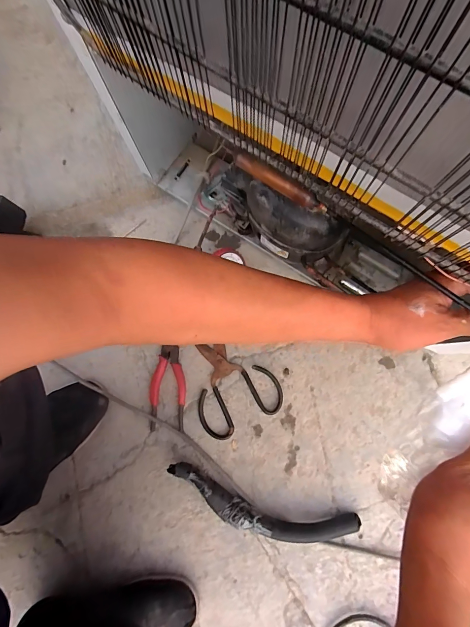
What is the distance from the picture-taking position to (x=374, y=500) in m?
0.522

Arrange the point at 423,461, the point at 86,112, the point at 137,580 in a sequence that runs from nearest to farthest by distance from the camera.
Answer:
the point at 423,461 → the point at 137,580 → the point at 86,112

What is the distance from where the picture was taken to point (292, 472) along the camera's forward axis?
533mm

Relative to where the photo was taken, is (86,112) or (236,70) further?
(86,112)

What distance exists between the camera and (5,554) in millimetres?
539

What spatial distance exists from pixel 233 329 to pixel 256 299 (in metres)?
0.033

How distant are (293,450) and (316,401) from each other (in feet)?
0.293

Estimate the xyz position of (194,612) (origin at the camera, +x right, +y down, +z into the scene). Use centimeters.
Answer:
(-6.1, 45.8, 49.0)

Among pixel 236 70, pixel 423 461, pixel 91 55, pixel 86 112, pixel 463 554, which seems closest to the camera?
pixel 236 70

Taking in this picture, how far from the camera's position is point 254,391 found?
55.0 cm

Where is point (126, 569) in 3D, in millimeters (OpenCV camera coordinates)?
(-178, 419, 525)

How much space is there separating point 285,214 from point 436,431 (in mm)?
286

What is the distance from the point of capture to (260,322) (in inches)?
11.09

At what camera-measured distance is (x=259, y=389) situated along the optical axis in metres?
0.557

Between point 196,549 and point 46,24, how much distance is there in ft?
3.595

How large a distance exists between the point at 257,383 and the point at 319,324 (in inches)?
11.21

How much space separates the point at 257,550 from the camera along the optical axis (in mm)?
518

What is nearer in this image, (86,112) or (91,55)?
(91,55)

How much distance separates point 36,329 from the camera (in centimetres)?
18.5

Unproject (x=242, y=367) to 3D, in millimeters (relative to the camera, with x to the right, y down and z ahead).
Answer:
(13, 94, 556)

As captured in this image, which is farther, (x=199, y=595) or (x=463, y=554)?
(x=199, y=595)

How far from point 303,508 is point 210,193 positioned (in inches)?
22.37

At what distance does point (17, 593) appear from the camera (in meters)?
0.526
